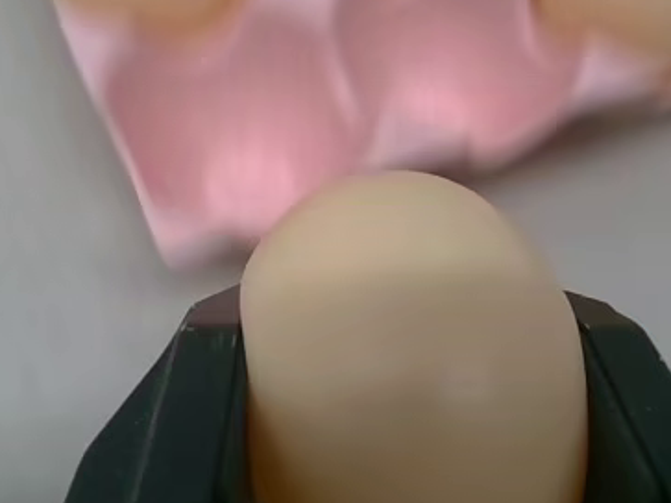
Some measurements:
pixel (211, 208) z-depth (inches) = 5.4
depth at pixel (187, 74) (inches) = 5.5
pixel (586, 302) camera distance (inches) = 3.4
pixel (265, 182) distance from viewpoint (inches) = 5.6
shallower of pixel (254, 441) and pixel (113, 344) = pixel (254, 441)
